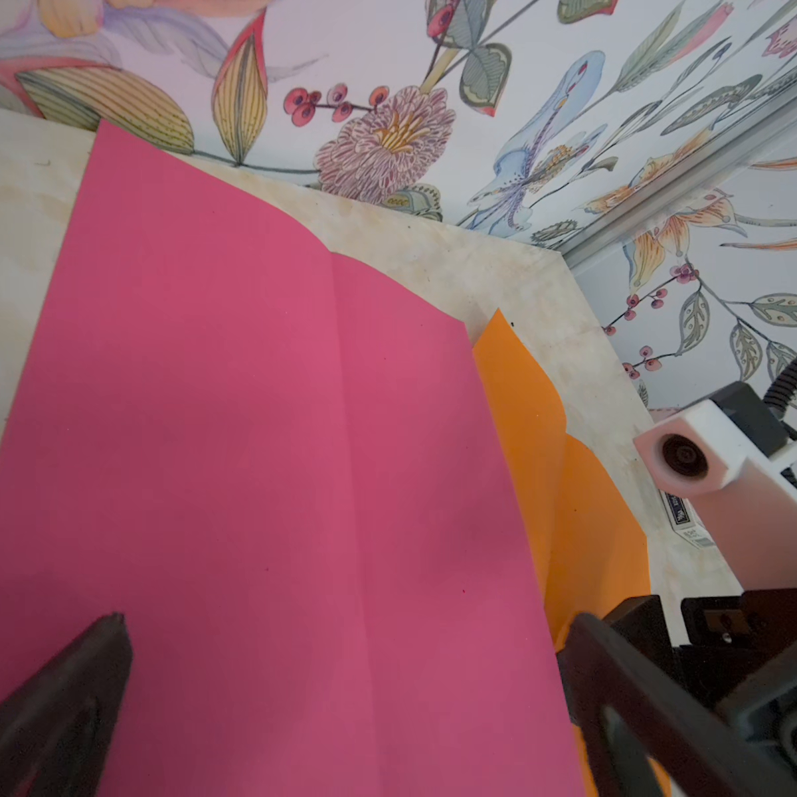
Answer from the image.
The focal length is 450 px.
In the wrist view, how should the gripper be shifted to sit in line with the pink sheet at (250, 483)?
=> Correction is 30 mm left and 3 mm up.
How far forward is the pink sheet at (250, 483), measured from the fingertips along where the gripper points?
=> 46 mm in the pointing direction.
